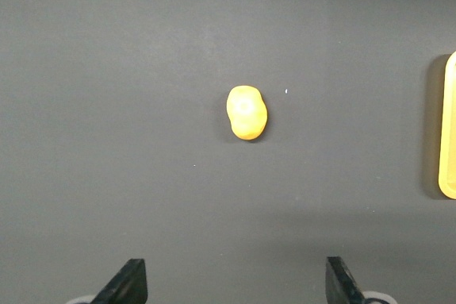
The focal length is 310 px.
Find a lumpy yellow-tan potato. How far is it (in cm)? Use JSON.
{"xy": [247, 112], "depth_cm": 51.5}
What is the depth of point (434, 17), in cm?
53.5
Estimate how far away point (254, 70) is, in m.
0.557
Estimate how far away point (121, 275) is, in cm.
13.1
